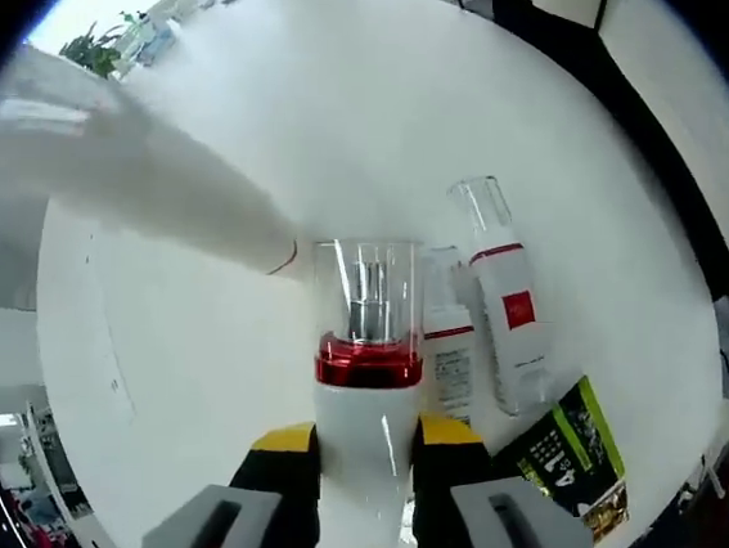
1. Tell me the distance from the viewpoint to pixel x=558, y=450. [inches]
4.4 in.
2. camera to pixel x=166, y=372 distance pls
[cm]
17.6 cm.
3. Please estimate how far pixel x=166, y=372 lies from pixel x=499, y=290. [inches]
9.9 in.
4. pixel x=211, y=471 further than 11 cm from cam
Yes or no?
Yes.
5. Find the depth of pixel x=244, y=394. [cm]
15.9 cm.
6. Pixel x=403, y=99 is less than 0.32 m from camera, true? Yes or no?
Yes.
